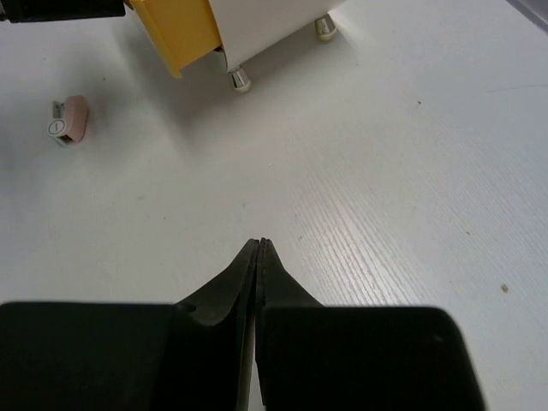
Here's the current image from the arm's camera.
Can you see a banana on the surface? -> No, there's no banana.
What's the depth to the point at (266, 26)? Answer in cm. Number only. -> 31.8
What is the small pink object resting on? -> A pale, whitish surface.
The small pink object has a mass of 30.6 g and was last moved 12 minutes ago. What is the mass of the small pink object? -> The small pink object has a mass of 30.6 g.
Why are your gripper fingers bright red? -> My gripper fingers aren't red; they are black.
